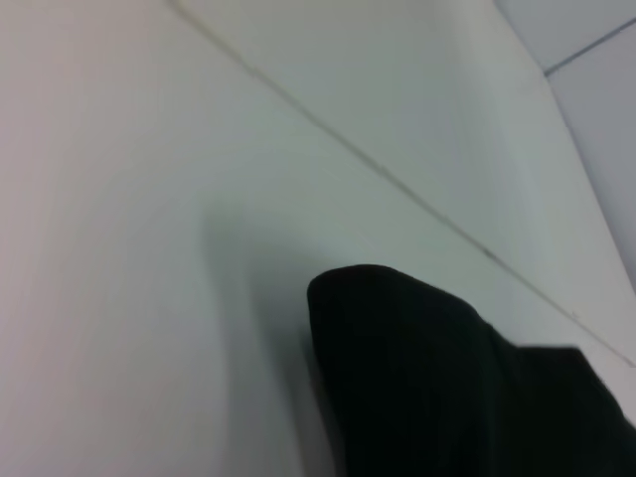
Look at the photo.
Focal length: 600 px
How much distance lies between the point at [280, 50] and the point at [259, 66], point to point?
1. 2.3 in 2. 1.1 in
2

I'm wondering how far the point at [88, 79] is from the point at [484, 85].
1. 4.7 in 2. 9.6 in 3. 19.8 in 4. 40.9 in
3

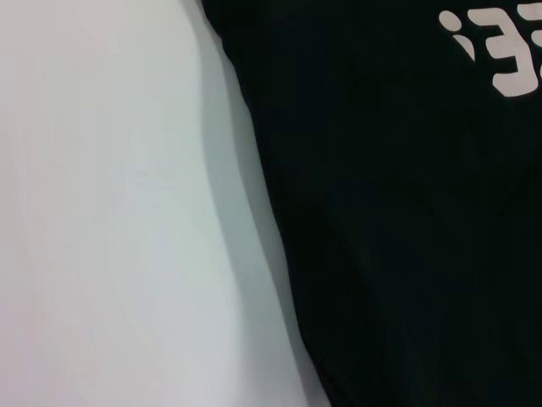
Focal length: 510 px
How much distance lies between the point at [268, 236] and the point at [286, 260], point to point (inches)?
0.5 in.

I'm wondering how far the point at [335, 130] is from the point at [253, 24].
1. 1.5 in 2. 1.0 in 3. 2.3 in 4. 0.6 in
3

